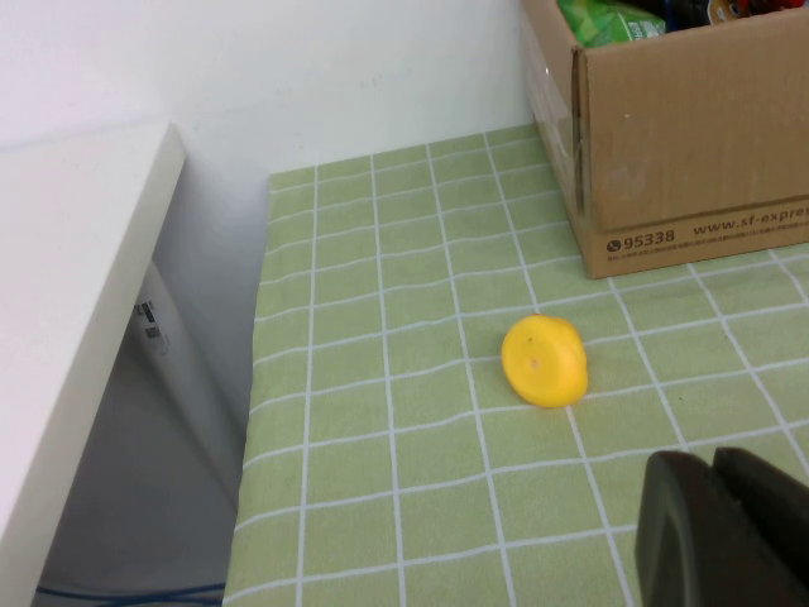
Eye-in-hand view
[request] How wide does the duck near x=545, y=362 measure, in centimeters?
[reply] 4.8 cm or so.
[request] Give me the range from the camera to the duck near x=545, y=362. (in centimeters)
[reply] It's roughly 40.9 cm from the lens.
